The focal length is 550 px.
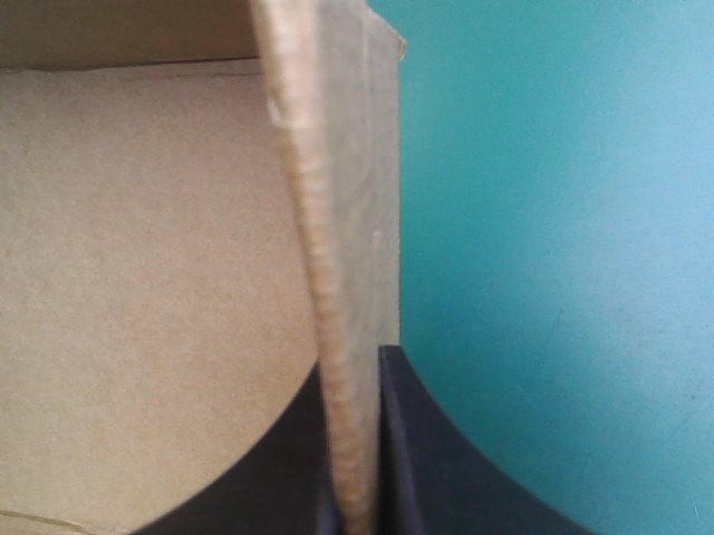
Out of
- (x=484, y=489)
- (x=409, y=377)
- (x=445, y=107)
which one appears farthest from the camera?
(x=445, y=107)

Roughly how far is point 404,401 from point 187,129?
5.19 inches

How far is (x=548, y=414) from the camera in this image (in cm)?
32.8

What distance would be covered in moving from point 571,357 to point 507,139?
15.4cm

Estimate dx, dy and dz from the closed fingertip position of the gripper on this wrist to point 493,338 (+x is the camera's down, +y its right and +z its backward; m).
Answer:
(0.030, 0.087, -0.233)

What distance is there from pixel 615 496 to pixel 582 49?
0.282m

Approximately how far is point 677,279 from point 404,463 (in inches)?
11.84

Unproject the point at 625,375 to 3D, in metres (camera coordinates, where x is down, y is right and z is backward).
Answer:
(0.076, 0.153, -0.316)

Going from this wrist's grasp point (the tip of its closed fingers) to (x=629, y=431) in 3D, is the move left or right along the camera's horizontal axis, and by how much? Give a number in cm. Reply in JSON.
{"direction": "right", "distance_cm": 15.0}

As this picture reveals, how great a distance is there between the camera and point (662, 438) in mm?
300

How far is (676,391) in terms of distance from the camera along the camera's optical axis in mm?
303

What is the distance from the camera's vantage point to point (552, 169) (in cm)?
36.9

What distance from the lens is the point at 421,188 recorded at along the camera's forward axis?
1.346ft

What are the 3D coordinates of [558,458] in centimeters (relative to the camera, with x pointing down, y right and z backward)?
(12.5, 11.6, -31.9)

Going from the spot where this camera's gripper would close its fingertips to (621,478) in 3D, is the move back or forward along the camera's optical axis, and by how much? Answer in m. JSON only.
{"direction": "forward", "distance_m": 0.180}

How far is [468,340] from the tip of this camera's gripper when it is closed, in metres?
0.252

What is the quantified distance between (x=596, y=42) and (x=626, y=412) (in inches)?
9.50

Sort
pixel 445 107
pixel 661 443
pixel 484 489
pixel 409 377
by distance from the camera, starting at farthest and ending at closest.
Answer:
pixel 445 107 → pixel 661 443 → pixel 409 377 → pixel 484 489

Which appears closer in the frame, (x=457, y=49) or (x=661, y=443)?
(x=661, y=443)

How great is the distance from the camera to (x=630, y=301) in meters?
0.326

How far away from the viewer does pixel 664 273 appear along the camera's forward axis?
322 mm

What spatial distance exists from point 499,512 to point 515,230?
320 mm

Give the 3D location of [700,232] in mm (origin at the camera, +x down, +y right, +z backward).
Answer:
(-5, 198, -320)

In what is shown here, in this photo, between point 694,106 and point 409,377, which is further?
point 694,106

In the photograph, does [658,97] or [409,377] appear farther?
[658,97]

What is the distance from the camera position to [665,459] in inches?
11.66

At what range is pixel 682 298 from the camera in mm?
315
